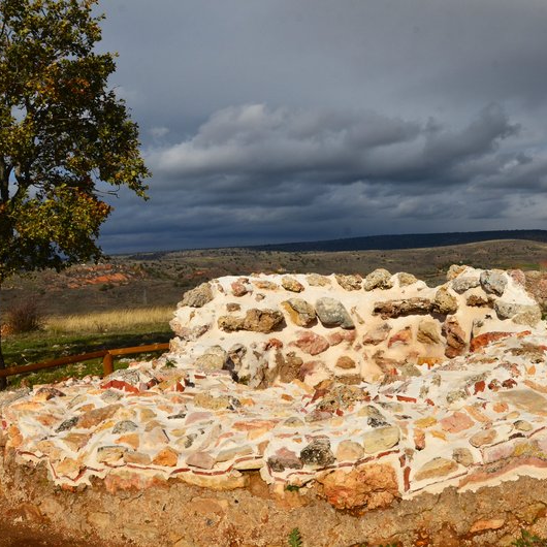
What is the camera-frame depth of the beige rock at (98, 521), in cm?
419.1
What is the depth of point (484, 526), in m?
3.898
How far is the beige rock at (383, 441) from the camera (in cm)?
399.8
